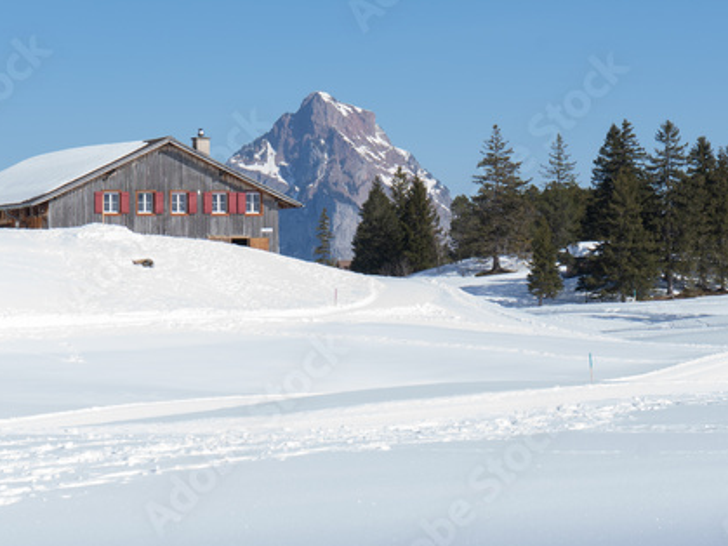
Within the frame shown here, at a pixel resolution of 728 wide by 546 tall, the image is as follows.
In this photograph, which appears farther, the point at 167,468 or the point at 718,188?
the point at 718,188

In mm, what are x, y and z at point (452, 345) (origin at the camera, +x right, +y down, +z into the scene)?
(2230, 1809, 28355)

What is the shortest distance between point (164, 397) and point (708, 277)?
1889 inches

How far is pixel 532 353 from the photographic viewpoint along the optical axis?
27609 millimetres

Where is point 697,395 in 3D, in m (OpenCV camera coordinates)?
(5.66, 2.07, 19.21)

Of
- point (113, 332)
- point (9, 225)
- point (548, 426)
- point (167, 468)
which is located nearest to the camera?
point (167, 468)

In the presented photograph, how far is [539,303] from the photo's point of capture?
60627mm

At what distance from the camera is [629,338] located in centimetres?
3452

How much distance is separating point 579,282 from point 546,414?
151 feet

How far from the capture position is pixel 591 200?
66.2 meters

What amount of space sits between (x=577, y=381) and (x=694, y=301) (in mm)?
31753

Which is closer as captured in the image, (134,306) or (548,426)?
(548,426)

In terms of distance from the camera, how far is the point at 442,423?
16378 mm

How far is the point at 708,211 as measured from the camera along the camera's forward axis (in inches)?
2370

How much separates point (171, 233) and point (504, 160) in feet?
105

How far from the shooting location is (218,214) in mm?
54849

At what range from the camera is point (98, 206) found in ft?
168

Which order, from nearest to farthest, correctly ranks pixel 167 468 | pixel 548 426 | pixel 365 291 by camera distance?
pixel 167 468, pixel 548 426, pixel 365 291

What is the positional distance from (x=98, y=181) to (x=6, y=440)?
3811cm

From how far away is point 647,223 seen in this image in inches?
2400

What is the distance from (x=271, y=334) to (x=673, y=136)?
39927 millimetres

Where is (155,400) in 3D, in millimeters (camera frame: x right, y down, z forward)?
(-3567, 2167, 18956)
